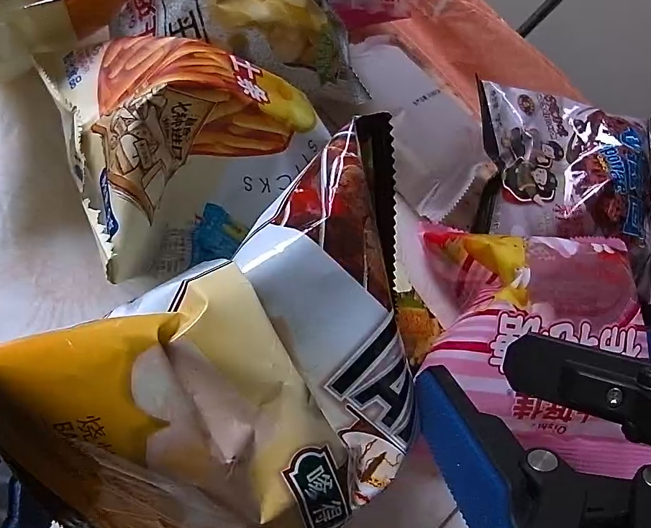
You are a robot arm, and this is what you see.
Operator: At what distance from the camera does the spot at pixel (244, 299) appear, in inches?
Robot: 3.4 in
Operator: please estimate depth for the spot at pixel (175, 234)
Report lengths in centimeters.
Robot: 12.3 cm
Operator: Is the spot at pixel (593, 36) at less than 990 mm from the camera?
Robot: yes
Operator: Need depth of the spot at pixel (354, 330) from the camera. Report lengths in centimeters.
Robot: 9.6 cm
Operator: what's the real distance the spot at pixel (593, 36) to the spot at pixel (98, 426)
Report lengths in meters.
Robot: 0.824 m
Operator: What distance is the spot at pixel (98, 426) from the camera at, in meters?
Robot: 0.064 m
